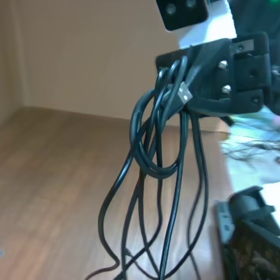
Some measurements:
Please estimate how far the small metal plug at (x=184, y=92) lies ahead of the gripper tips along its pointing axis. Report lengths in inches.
Roughly 4.7 inches.

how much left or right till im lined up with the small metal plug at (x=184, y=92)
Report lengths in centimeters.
5.5 centimeters right.

